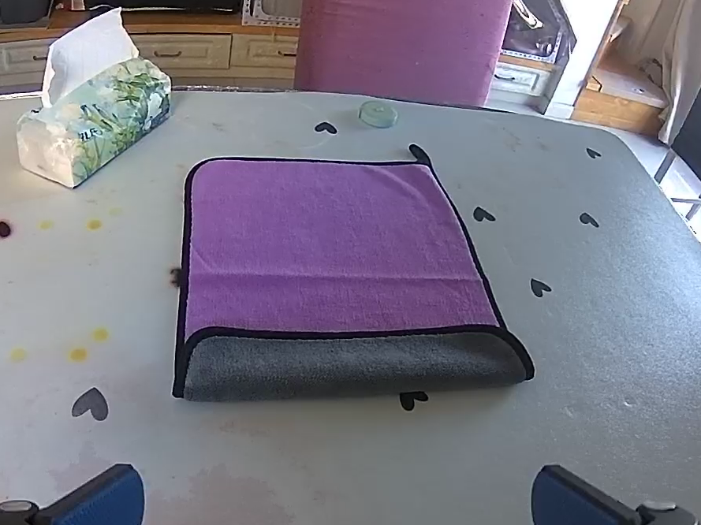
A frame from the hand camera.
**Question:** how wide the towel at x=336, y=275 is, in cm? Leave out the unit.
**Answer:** 29.3

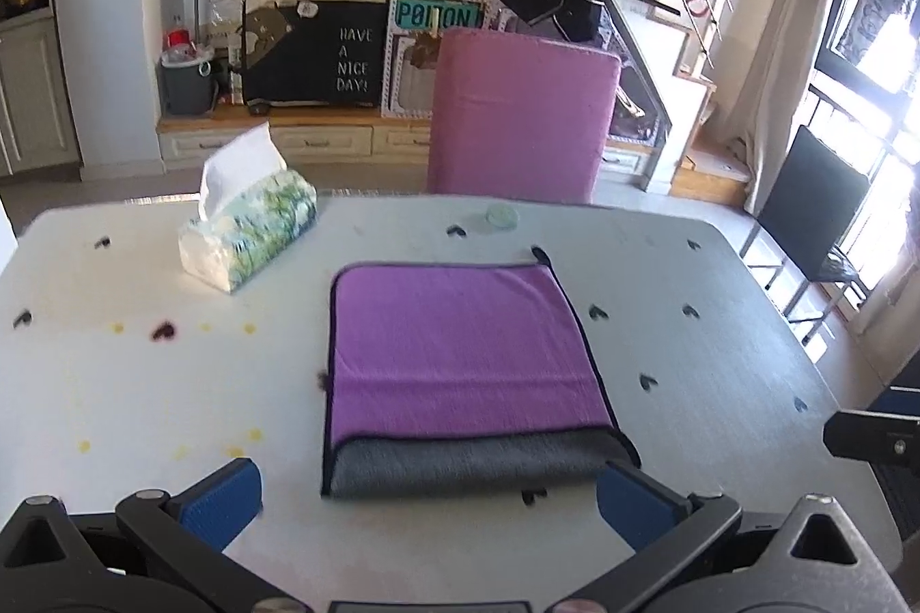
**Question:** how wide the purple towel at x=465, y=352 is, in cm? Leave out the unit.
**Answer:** 29.3

